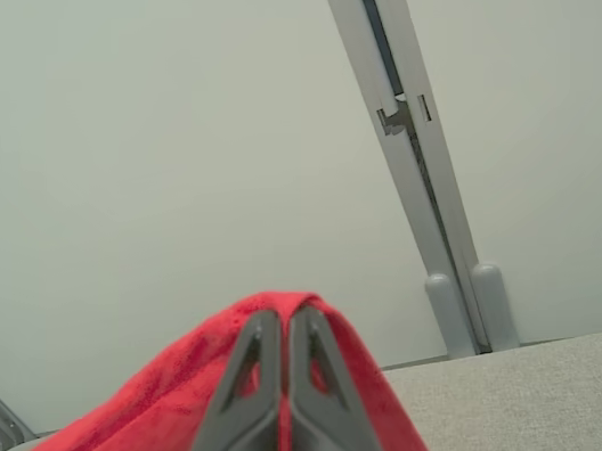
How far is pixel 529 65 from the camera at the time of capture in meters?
0.692

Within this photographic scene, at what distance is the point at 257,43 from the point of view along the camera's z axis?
0.728 m

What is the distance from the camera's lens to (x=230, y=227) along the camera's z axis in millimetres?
864

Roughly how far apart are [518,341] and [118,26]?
730mm

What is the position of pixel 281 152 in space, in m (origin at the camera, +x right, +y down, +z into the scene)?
(-0.029, -0.101, 0.794)

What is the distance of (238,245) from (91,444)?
0.757m

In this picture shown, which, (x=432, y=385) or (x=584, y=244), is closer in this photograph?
(x=432, y=385)

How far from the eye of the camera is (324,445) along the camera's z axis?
0.075m

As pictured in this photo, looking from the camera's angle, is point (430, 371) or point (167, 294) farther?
point (167, 294)

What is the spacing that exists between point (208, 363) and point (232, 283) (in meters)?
0.805

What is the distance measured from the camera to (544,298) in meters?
0.839

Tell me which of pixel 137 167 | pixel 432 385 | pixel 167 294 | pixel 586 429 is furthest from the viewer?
pixel 167 294

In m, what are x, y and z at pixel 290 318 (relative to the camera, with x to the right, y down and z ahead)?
(-0.002, 0.017, 0.104)

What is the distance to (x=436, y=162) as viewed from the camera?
30.21 inches

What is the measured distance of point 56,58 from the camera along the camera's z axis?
0.769 m

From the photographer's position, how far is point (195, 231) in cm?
87.7

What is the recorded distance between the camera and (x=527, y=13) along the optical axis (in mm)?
665

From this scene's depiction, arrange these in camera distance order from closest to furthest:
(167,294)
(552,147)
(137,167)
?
(552,147) → (137,167) → (167,294)

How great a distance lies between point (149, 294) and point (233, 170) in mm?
291

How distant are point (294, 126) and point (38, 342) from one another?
2.235 ft

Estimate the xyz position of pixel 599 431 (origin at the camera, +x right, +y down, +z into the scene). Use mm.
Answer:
(209, 145, 392)

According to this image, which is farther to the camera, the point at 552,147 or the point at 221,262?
the point at 221,262

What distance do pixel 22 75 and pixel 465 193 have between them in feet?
2.100
